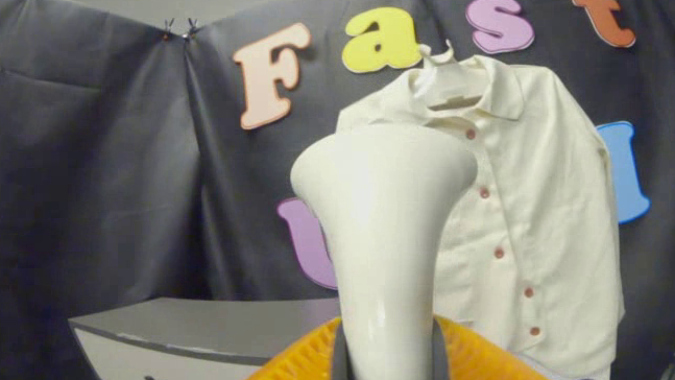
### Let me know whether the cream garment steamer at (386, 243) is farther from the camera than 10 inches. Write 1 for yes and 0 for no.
0

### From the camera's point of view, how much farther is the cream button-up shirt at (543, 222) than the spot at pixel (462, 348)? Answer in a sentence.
The additional distance from the camera to the cream button-up shirt at (543, 222), beyond the spot at pixel (462, 348), is 12.0 inches.

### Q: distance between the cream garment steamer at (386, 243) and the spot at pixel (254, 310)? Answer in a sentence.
The Euclidean distance from the cream garment steamer at (386, 243) to the spot at pixel (254, 310) measures 21.9 inches.

